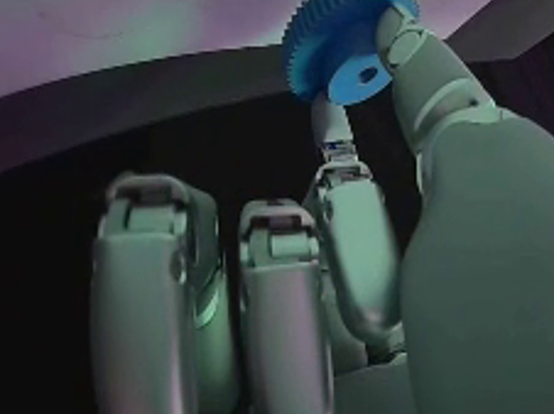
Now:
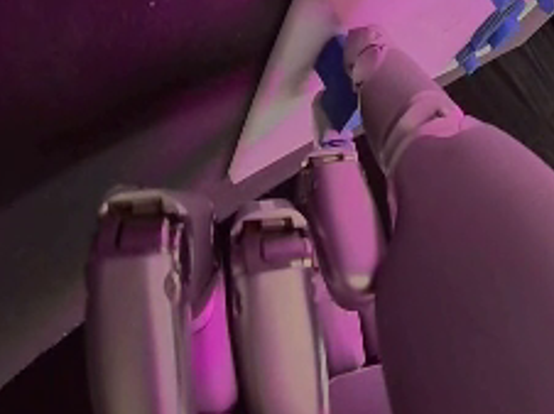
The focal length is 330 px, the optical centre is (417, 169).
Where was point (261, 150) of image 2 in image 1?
out of view
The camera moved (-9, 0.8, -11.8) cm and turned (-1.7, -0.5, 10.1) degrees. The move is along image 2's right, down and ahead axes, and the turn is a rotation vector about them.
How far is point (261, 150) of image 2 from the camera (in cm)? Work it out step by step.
In image 1: out of view, so can't triangulate
Depth by eye ≈ 16.6 cm
